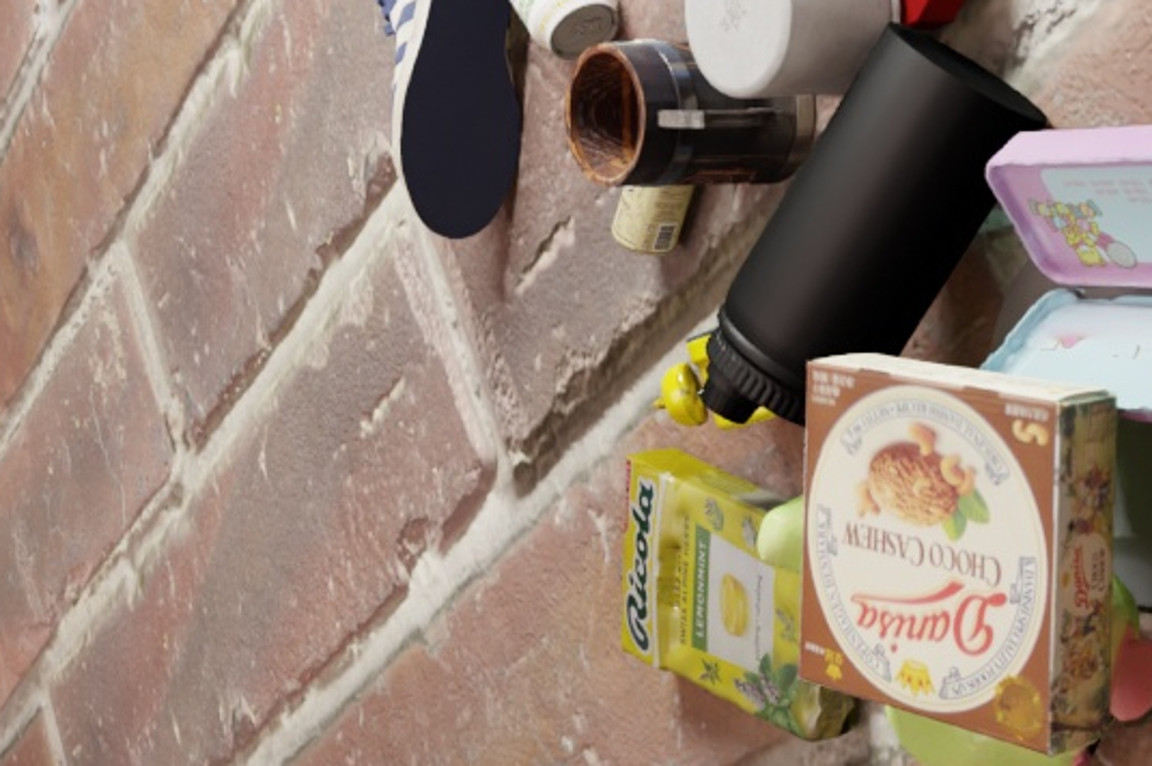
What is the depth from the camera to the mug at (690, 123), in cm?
103.0
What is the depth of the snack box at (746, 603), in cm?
109.3
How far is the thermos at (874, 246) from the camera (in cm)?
92.2
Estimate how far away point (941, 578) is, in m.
0.808
